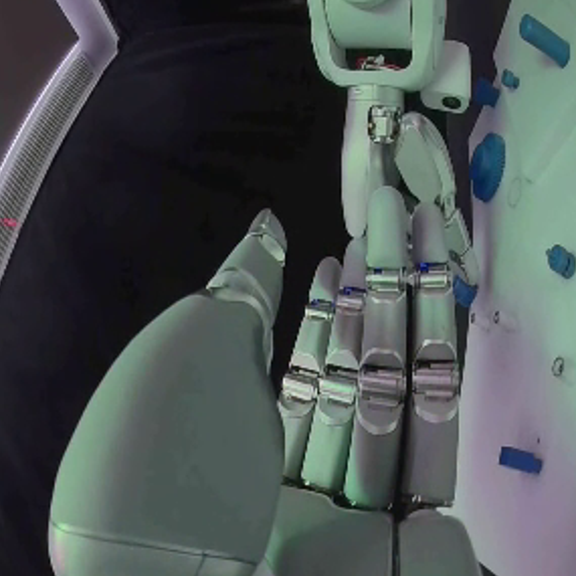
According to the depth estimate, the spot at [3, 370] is 640 mm from the camera.
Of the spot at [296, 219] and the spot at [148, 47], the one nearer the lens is the spot at [296, 219].
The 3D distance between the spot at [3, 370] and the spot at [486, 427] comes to 1299 mm.
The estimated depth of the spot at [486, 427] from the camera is 182 mm.
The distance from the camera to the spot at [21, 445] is 557 mm.
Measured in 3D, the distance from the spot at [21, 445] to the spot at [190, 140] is 985 mm.
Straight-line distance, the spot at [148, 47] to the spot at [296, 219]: 1045 mm.
